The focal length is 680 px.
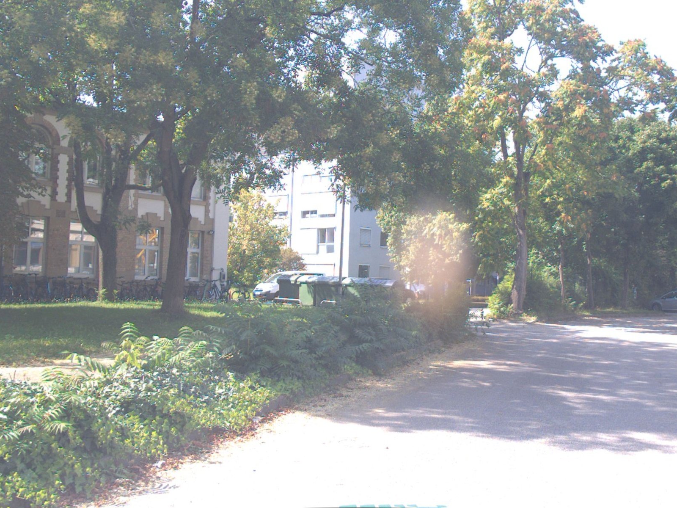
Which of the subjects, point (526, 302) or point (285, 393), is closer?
point (285, 393)

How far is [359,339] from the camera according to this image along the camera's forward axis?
1039 centimetres

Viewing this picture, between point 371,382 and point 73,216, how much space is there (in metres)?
22.0

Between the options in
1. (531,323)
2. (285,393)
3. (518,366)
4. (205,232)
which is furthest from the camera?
(205,232)

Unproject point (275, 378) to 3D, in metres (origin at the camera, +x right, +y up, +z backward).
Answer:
(-0.71, -1.34, -7.77)

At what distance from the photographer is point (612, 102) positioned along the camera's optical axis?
27688mm

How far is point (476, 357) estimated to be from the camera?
13910 millimetres

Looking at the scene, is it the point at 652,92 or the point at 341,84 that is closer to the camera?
the point at 341,84

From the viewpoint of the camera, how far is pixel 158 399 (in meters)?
5.45

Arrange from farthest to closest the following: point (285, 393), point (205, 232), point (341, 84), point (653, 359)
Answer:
point (205, 232) → point (653, 359) → point (341, 84) → point (285, 393)

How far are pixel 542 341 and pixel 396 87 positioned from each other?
31.7 ft

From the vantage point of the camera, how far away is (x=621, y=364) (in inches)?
552

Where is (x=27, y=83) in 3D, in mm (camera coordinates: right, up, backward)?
(-3895, 2035, -8656)

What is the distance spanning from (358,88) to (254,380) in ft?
21.3

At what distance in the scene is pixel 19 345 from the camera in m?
10.9

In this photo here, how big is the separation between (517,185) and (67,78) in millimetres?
21892

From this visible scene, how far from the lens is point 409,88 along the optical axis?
474 inches

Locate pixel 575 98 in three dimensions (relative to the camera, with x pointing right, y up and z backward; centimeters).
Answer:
(892, 558, -2542)

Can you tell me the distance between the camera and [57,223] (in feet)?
91.2

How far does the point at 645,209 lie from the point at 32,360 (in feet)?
111

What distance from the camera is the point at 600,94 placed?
25179mm

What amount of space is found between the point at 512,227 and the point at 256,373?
22.9 m

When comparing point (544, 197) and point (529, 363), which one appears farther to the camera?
point (544, 197)
